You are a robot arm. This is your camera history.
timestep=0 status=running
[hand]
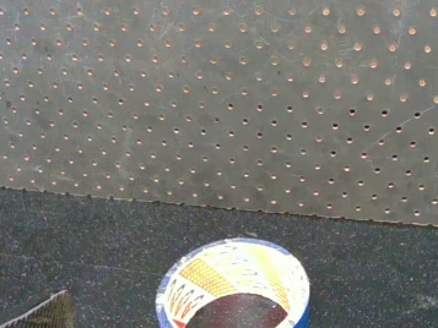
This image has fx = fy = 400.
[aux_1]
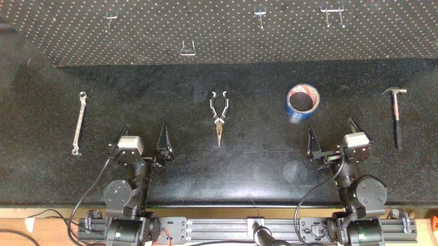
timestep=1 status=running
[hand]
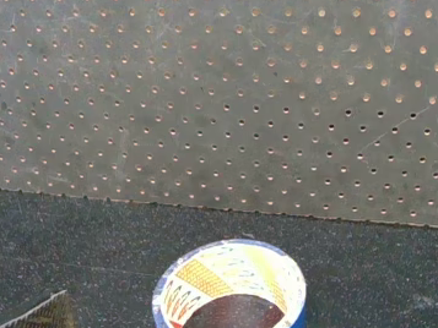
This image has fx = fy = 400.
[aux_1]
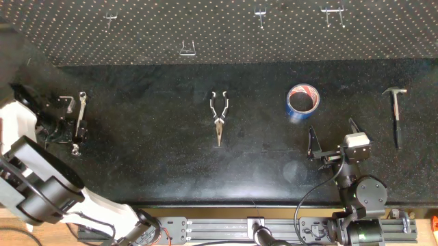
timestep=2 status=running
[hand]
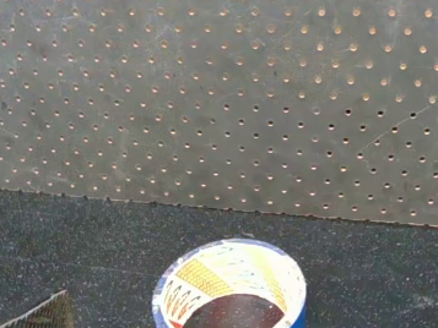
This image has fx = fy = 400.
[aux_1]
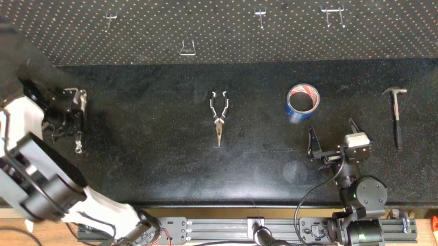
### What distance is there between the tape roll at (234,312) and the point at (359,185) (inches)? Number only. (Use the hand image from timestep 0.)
6

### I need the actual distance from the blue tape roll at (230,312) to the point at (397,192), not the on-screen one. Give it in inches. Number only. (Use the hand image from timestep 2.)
7

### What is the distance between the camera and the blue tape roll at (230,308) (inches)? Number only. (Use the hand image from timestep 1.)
11

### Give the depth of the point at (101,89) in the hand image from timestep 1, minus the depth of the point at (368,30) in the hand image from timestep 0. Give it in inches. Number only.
3

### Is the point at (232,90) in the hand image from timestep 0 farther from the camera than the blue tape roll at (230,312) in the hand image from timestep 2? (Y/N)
Y.

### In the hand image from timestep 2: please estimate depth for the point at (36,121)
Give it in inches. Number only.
16

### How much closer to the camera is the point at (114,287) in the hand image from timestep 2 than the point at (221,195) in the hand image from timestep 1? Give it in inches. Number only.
3

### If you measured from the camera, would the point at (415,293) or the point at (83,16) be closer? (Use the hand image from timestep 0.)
point at (415,293)

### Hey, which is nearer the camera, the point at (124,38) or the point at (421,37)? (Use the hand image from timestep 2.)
point at (421,37)

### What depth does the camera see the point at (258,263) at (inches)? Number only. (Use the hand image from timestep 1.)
10

